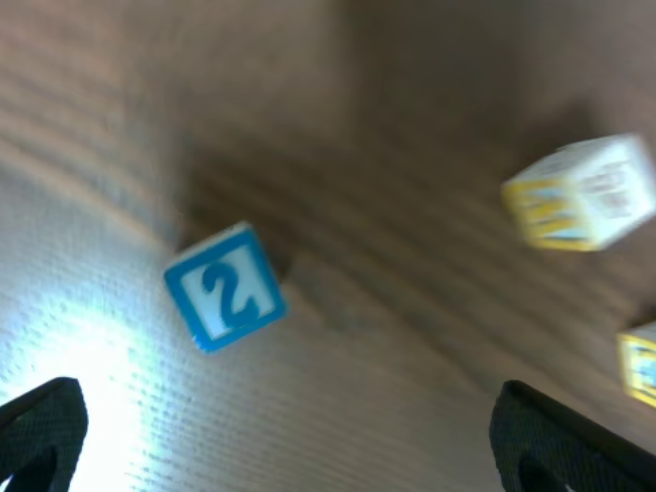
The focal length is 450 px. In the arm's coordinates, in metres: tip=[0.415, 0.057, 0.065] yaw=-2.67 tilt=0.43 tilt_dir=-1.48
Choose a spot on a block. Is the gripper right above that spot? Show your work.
Block: pixel (222, 284)
Spot straight below the gripper: (250, 323)
Gap right in the picture ≈ -0.011 m
Gap up in the picture ≈ 0.019 m
Picture right, in the arm's axes = (cos(yaw), sin(yaw)) = (cos(-2.67), sin(-2.67)) = (-0.891, -0.454)
Picture up, in the arm's axes = (-sin(yaw), cos(yaw)) = (0.454, -0.891)
Move = gap right × picture right + gap up × picture up = -0.011 × (-0.891, -0.454) + 0.019 × (0.454, -0.891) = (0.018, -0.012) m
Target = tip + move = (0.415, 0.057) + (0.018, -0.012) = (0.433, 0.045) m
Distance to move = √(0.018² + (-0.012)²) = 0.022 m
Lined up (within 0.02 m)? 0.022 ≥ 0.02, so no
